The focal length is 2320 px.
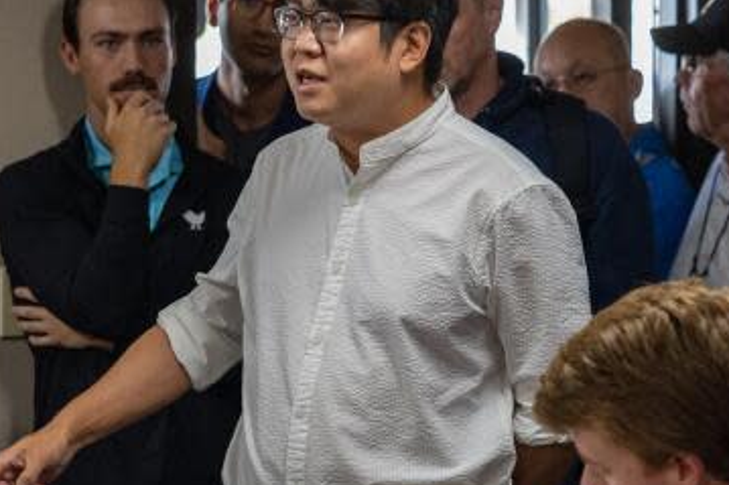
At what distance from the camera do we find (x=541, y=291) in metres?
3.01

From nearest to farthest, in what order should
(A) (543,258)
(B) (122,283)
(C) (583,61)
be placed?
(A) (543,258)
(B) (122,283)
(C) (583,61)

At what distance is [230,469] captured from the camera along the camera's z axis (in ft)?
10.4

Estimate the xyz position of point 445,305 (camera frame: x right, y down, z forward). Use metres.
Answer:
(0.11, 0.08, 3.00)

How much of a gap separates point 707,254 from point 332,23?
1719 millimetres

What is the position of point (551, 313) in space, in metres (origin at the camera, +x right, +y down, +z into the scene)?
(0.24, 0.09, 3.01)

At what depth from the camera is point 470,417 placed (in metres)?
3.03

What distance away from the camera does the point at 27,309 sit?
4.17 metres

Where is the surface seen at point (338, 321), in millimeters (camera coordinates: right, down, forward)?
(-34, 103, 3029)

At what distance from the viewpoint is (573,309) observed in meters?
3.01

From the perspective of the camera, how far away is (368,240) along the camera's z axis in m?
3.04

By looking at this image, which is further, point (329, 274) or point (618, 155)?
point (618, 155)

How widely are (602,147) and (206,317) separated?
1111mm

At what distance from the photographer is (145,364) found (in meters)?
3.23

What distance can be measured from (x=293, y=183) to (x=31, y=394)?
1579mm

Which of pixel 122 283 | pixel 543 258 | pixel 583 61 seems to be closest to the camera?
pixel 543 258

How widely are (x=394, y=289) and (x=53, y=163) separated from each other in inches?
55.9

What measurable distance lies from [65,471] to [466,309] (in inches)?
53.8

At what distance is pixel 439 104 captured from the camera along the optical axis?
10.1 ft

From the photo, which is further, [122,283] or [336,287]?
[122,283]

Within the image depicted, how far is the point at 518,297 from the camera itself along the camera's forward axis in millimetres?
3014

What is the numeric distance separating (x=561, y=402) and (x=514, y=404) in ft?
2.41

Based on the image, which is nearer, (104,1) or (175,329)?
(175,329)
